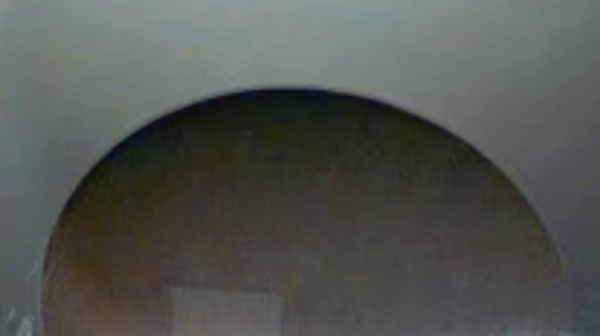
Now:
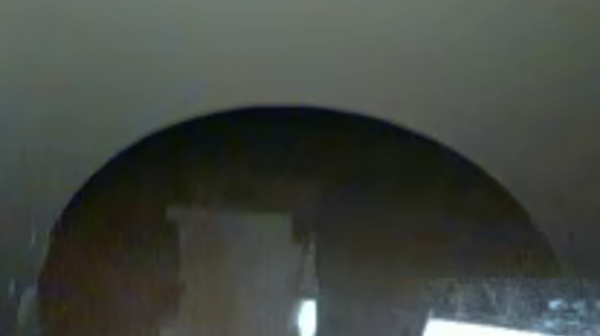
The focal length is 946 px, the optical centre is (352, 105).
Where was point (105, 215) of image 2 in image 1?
moved
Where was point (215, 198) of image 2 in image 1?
moved
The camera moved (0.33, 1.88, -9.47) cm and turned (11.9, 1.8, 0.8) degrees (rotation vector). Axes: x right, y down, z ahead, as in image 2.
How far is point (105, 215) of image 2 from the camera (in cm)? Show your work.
Same point in image 1: it moved, so can't triangulate
Depth ≈ 8.4 cm
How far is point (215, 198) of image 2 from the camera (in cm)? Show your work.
Same point in image 1: it moved, so can't triangulate
Depth ≈ 8.3 cm
